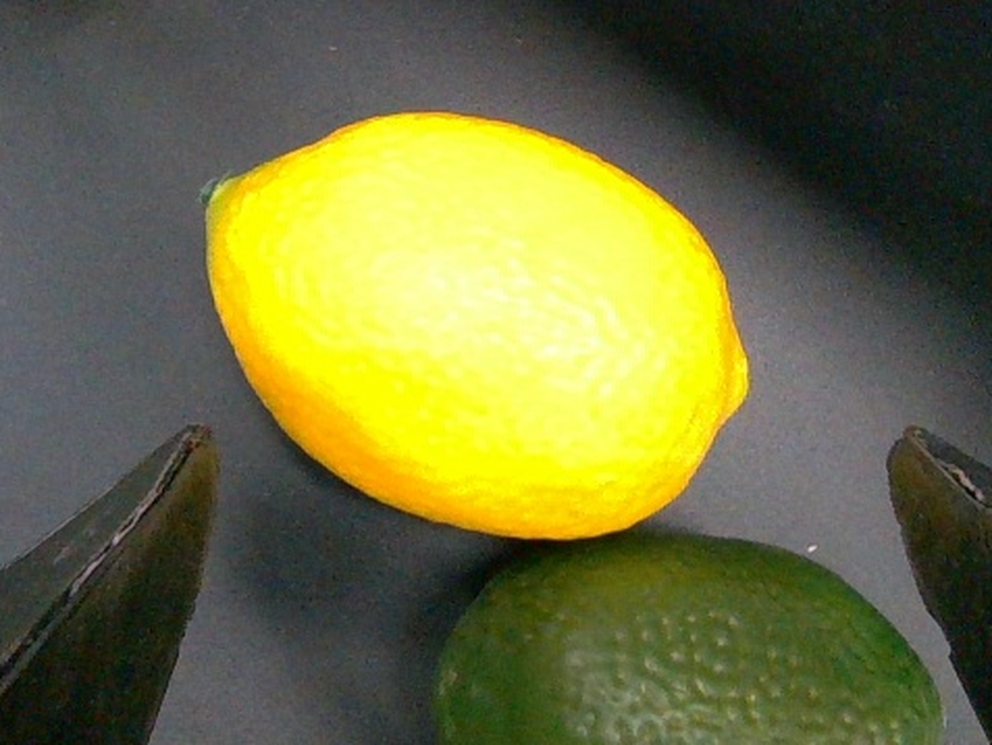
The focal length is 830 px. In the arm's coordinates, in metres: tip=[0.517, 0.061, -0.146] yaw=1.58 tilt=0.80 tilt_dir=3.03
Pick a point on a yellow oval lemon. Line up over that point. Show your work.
Yellow oval lemon: at (473, 321)
Where the gripper would land: (517, 464)
Gap right in the picture ~ -0.007 m
Gap up in the picture ~ 0.019 m
Picture right, in the arm's axes = (cos(yaw), sin(yaw)) = (cos(1.58), sin(1.58)) = (-0.009, 1.000)
Picture up, in the arm's axes = (-sin(yaw), cos(yaw)) = (-1.000, -0.009)
Move = gap right * picture right + gap up * picture up = -0.007 * (-0.009, 1.000) + 0.019 * (-1.000, -0.009) = (-0.019, -0.007) m
Goal = tip + move = (0.517, 0.061) + (-0.019, -0.007) = (0.498, 0.054) m
Length of the move = sqrt((-0.019)**2 + (-0.007)**2) = 0.02025 m
Lined up to begin with (within 0.02 m)? 0.02025 >= 0.02, so no
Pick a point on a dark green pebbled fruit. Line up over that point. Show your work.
Dark green pebbled fruit: at (687, 662)
Where the gripper would land: (517, 464)
Gap right in the picture ~ 0.027 m
Gap up in the picture ~ -0.028 m
Picture right, in the arm's axes = (cos(yaw), sin(yaw)) = (cos(1.58), sin(1.58)) = (-0.009, 1.000)
Picture up, in the arm's axes = (-sin(yaw), cos(yaw)) = (-1.000, -0.009)
Move = gap right * picture right + gap up * picture up = 0.027 * (-0.009, 1.000) + (-0.028) * (-1.000, -0.009) = (0.028, 0.027) m
Goal = tip + move = (0.517, 0.061) + (0.028, 0.027) = (0.545, 0.088) m
Length of the move = sqrt(0.028**2 + 0.027**2) = 0.039 m
Lined up to begin with (within 0.02 m)? 0.039 >= 0.02, so no
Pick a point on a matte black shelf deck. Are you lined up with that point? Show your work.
Matte black shelf deck: at (23, 177)
Where the gripper would land: (517, 464)
Gap right in the picture ~ -0.095 m
Gap up in the picture ~ 0.058 m
Picture right, in the arm's axes = (cos(yaw), sin(yaw)) = (cos(1.58), sin(1.58)) = (-0.009, 1.000)
Picture up, in the arm's axes = (-sin(yaw), cos(yaw)) = (-1.000, -0.009)
Move = gap right * picture right + gap up * picture up = -0.095 * (-0.009, 1.000) + 0.058 * (-1.000, -0.009) = (-0.057, -0.096) m
Goal = tip + move = (0.517, 0.061) + (-0.057, -0.096) = (0.460, -0.035) m
Length of the move = sqrt((-0.057)**2 + (-0.096)**2) = 0.112 m
Lined up (within 0.02 m)? 0.112 >= 0.02, so no
